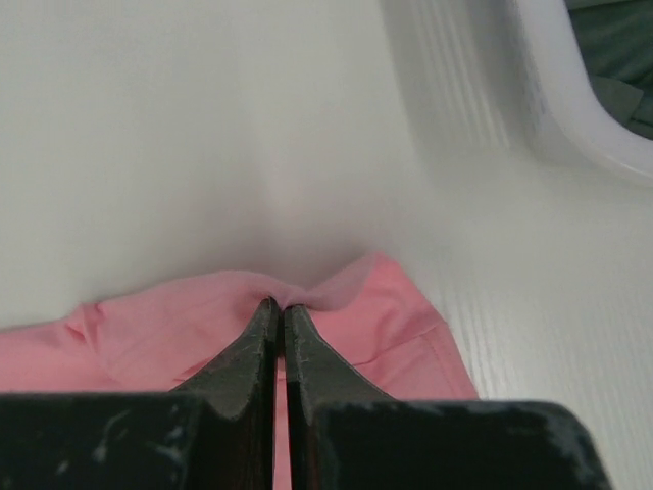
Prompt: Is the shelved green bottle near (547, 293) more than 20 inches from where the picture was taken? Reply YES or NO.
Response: No shelved green bottle in this image

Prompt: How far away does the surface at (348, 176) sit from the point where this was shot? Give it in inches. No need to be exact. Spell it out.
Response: Ten inches

